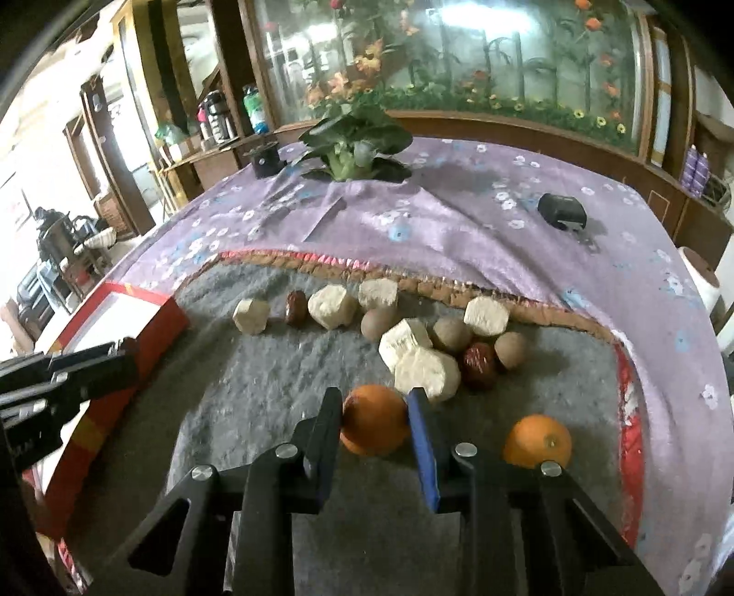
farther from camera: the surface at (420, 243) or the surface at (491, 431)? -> surface at (420, 243)
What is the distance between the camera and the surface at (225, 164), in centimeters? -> 124.9
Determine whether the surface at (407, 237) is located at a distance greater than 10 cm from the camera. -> yes
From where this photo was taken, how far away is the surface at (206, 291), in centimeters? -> 23.5
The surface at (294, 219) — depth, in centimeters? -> 31.1
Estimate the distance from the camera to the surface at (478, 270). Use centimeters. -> 20.5
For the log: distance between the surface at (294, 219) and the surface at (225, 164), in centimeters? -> 142.0
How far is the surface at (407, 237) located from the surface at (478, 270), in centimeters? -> 7.5
